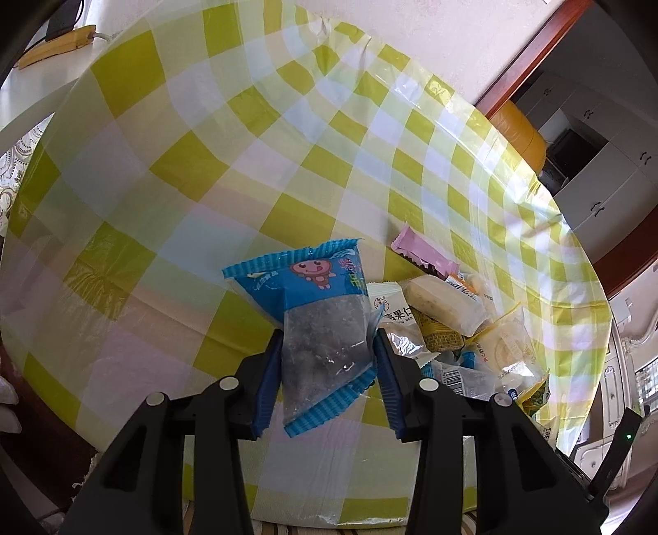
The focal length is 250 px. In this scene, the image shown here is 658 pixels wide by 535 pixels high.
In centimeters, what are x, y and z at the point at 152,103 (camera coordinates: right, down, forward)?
(-14.4, -13.9, 13.2)

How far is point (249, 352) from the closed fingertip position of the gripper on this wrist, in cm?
5.2

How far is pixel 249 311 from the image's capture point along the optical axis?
0.158m

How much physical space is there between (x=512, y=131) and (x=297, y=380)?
155.2 centimetres

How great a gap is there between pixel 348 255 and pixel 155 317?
0.397 ft

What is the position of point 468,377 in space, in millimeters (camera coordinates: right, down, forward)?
(106, 79, 162)

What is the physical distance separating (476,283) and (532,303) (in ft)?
0.792

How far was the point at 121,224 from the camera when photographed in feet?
0.439

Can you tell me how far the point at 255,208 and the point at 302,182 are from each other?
6.9cm

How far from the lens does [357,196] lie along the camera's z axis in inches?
10.90

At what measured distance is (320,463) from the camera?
0.125 meters

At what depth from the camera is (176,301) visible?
13.7cm

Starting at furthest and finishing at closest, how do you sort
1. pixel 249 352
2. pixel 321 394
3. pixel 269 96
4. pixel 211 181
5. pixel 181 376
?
pixel 269 96, pixel 211 181, pixel 249 352, pixel 181 376, pixel 321 394

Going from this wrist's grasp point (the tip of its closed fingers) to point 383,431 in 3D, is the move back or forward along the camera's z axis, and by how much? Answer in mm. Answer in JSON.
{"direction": "forward", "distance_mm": 21}

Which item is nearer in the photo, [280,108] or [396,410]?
[396,410]

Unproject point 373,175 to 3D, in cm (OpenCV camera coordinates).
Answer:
(5.8, -13.1, 31.7)

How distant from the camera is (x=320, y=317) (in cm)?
10.7

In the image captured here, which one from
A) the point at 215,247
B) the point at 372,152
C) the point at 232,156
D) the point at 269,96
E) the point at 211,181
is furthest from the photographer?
the point at 372,152

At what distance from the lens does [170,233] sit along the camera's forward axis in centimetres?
15.5

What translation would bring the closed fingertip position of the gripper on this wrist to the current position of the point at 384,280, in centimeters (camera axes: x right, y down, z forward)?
(4.9, -2.9, 9.5)

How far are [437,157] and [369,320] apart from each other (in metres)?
0.414

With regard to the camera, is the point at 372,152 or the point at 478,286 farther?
the point at 372,152

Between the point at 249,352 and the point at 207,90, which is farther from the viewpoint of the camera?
the point at 207,90

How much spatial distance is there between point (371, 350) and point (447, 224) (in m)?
0.307

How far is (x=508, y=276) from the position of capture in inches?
14.89

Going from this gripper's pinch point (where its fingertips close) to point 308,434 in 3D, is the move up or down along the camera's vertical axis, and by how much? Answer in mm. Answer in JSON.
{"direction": "down", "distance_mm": 64}

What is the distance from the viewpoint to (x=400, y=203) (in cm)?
31.2
